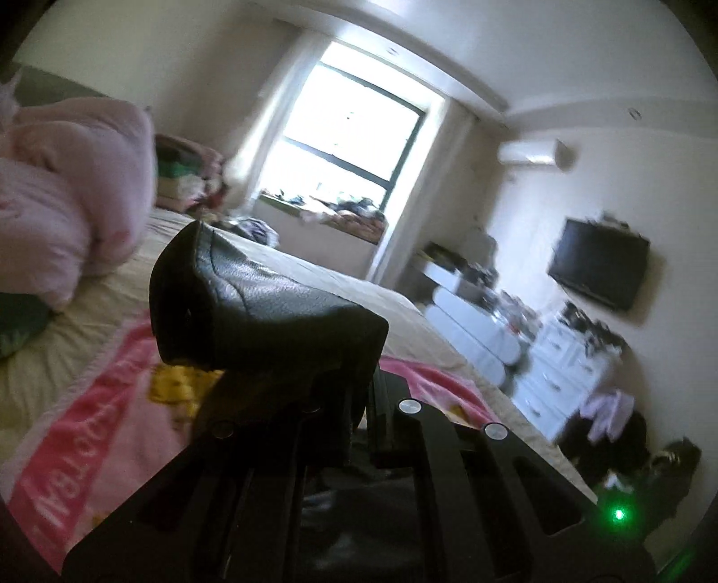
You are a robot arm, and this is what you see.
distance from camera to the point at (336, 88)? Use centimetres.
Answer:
Somewhere near 276.9 cm.
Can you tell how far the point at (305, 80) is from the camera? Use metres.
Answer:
It's 2.208 m away.
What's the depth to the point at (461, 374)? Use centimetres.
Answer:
100.2 cm, roughly.
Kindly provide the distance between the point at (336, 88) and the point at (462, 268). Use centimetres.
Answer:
Best guess: 262.8 cm.
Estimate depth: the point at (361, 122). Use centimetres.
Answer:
The depth is 301.5 cm.
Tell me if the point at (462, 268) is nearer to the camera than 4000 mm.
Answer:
yes
